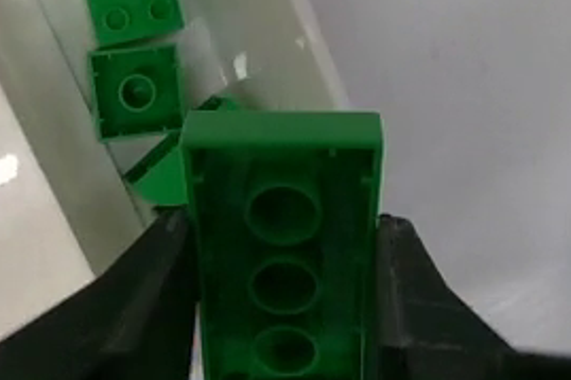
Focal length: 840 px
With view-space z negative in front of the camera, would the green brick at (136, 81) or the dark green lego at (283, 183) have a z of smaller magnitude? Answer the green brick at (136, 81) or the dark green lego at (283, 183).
The dark green lego.
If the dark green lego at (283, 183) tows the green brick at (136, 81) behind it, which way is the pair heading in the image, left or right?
Right.
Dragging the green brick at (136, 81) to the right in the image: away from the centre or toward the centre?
Toward the centre.
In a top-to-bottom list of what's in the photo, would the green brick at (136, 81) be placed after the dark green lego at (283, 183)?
No.
